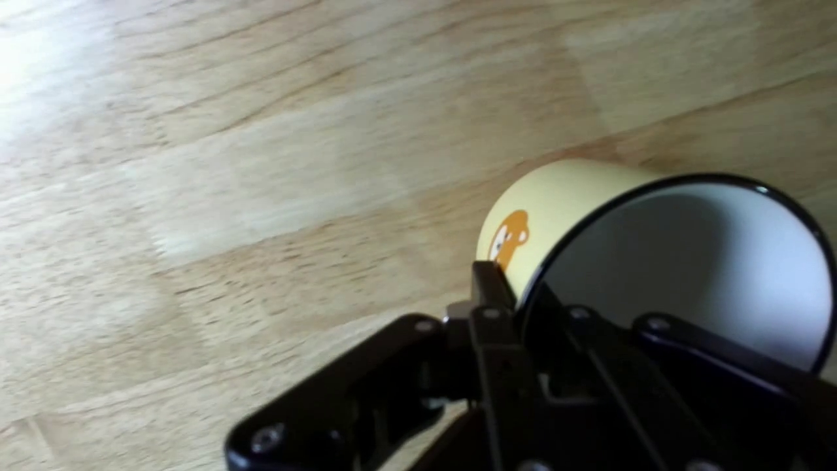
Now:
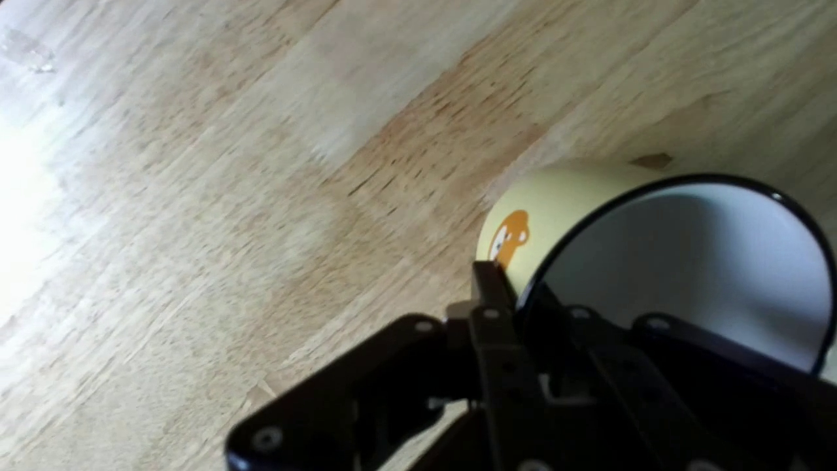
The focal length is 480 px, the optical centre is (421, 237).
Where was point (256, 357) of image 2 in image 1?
[33, 395]
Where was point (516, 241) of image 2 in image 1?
moved
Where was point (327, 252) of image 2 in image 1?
[137, 333]
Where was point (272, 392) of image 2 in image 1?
[37, 430]
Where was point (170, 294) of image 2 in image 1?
out of view
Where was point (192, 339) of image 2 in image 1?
out of view
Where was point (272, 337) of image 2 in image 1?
[55, 384]
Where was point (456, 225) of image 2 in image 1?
[268, 356]
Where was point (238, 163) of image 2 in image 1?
[77, 225]
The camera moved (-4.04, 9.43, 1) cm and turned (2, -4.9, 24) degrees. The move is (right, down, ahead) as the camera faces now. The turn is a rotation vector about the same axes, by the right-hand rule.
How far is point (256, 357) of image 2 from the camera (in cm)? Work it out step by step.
Same point in image 1: (33, 395)
Lens distortion: small
Without the rotation = (33, 395) rotated by (-2, 4.9, -24) degrees = (185, 535)
Disparity in y = 535 - 357 = 178 px
Pixels from centre = 535 - 237 = 298 px
Depth = (focal length · move down - pixels from centre · move ahead) / disparity = (480 · 9.43 - 298 · 1) / 178 = (4526.4 - 298) / 178 = 4228.4 / 178 = 23.8 cm
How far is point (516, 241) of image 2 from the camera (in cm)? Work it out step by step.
Same point in image 1: it moved, so can't triangulate
Estimated depth ≈ 16.0 cm
